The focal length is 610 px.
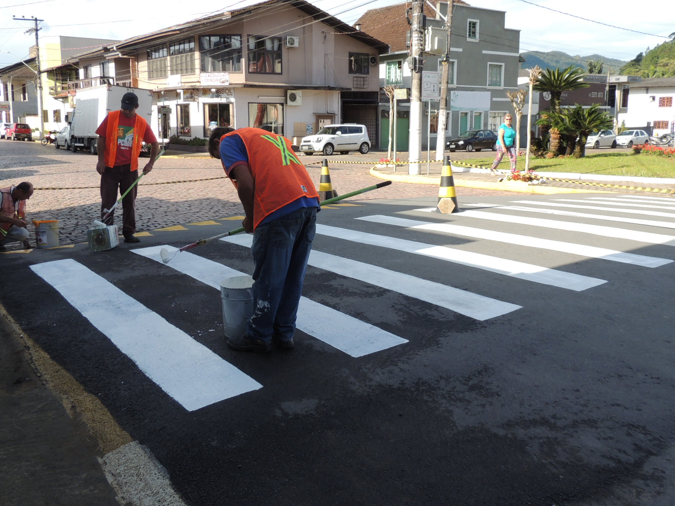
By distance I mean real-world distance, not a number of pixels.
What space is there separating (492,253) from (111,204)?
5.08 m

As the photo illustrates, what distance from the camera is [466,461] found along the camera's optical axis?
3204 millimetres

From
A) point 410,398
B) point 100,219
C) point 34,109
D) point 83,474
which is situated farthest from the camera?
point 34,109

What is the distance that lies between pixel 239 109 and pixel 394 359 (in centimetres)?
3275

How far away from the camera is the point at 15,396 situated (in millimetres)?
3893

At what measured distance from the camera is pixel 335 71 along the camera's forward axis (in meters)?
39.1

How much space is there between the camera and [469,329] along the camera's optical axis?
4.97 metres

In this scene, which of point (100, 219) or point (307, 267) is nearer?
point (307, 267)

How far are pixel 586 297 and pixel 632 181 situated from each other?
14041 millimetres

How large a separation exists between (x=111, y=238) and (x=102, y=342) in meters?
3.28

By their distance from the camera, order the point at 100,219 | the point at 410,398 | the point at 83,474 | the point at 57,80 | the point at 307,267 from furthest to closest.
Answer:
the point at 57,80 → the point at 100,219 → the point at 307,267 → the point at 410,398 → the point at 83,474

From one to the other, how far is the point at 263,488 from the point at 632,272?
5.08 metres

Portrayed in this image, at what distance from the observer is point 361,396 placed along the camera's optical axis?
3.86 metres

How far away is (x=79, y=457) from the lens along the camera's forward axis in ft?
10.6

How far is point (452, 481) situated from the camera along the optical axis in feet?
9.97

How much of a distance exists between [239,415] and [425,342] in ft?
5.43

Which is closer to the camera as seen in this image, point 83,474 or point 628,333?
point 83,474

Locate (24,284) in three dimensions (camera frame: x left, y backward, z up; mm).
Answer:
(3266, -6333, -322)

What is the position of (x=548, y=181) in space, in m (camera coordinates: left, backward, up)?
(-6.07, -17.86, 2.09)

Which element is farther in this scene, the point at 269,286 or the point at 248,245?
the point at 248,245

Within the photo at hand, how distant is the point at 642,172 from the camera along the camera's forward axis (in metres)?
19.8

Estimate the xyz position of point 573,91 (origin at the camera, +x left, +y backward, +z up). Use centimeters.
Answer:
(-2361, -6173, 1627)

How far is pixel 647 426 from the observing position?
3558 mm
